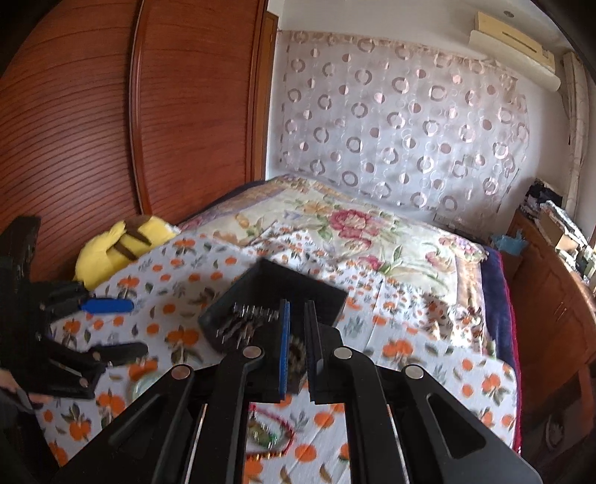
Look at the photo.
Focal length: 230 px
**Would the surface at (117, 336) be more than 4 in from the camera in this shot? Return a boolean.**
true

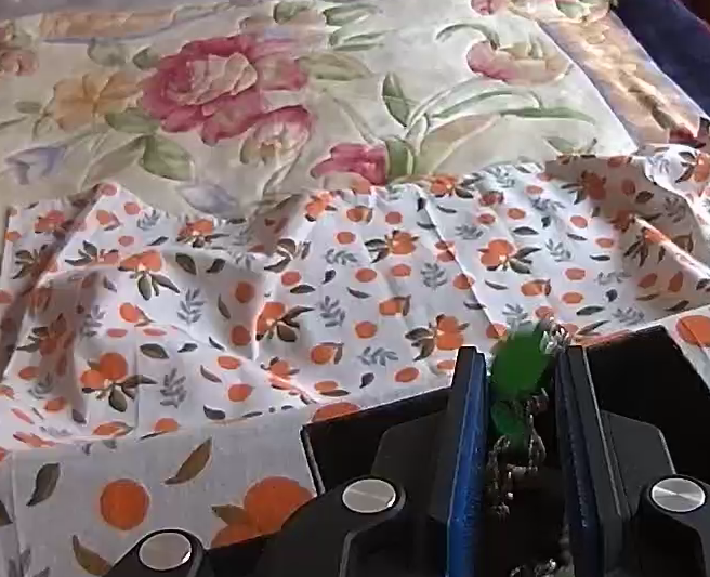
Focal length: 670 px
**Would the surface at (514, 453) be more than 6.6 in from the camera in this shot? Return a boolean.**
false

